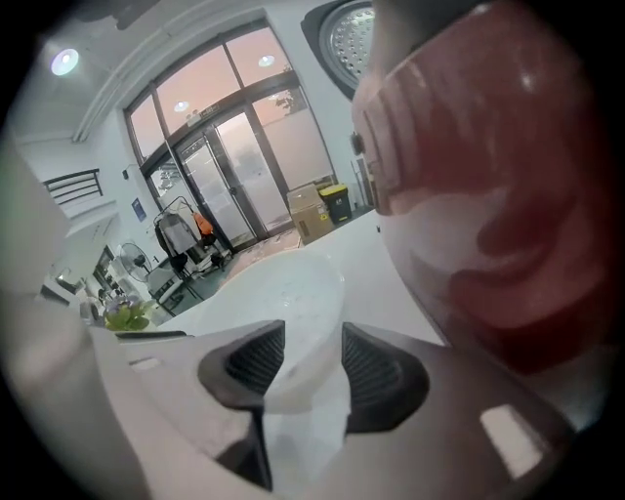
- I'm trying to figure out if the spot at 259,190 or the spot at 367,314 is closer to the camera. Which?
= spot at 367,314
- How much distance separates the camera from the spot at 207,152 (metres)? No need to be exact. Just the number.
= 2.0
- How much more distant than the spot at 336,140 is the spot at 353,207 (metres)? No need to be exact. Just the number.
= 0.5
